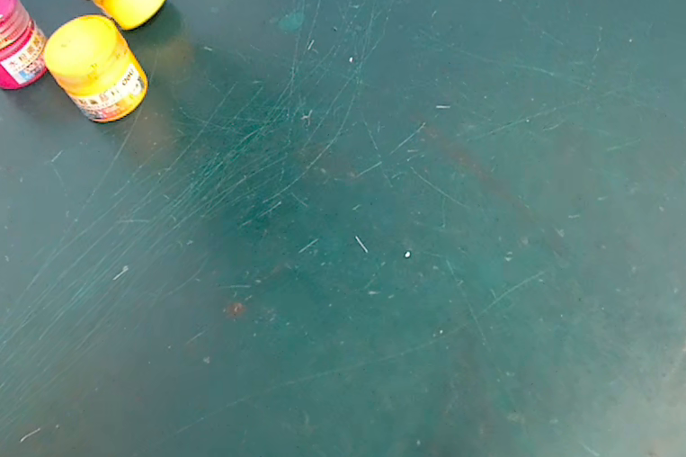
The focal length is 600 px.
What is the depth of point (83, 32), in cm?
25.4
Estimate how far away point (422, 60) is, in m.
0.266
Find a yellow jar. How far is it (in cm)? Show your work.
Location: (90, 60)
Edges: (65, 91), (127, 47)
Span in the image = √((127 - 65)² + (91 - 47)²) = 76 px
Physical span ≈ 3.1 cm
Distance from the camera = focal length · physical span / span in the image = 600 · 3.1 / 76 = 24.5 cm
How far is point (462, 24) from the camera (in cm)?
27.4
